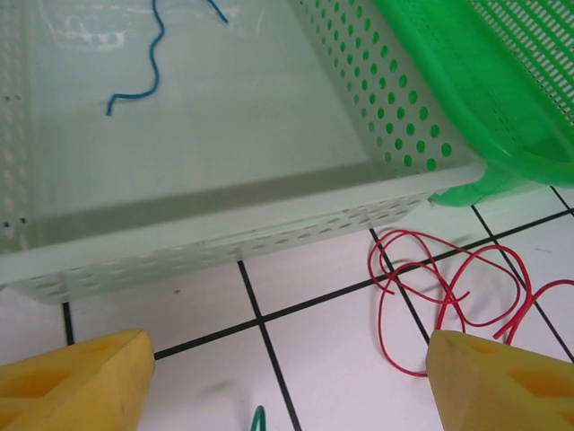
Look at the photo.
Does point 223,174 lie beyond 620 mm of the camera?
Nope.

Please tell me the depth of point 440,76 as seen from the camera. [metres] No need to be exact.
0.20 m.

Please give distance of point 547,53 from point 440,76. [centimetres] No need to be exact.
26 cm.

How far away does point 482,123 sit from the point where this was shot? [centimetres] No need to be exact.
19 cm.

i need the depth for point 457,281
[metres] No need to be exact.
0.26 m.

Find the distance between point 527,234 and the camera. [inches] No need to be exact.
11 in.

